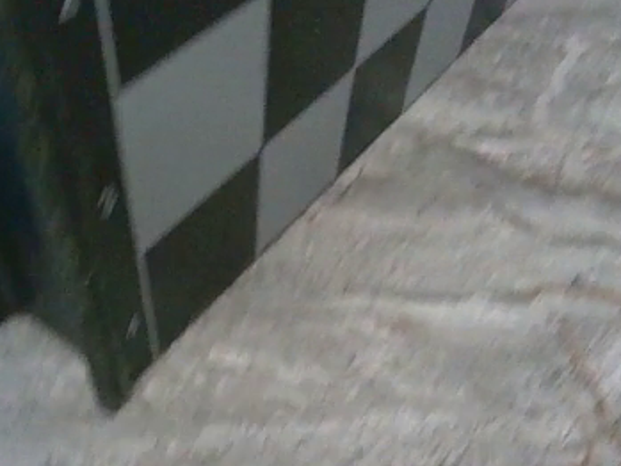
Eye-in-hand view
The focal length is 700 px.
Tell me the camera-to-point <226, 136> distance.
Somewhere near 5.6 inches.
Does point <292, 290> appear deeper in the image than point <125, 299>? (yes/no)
yes
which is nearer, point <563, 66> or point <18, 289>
Should be point <18, 289>.
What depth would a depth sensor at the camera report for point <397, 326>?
Looks like 7.1 inches.
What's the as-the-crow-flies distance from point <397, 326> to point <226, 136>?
That's roughly 2.8 inches.
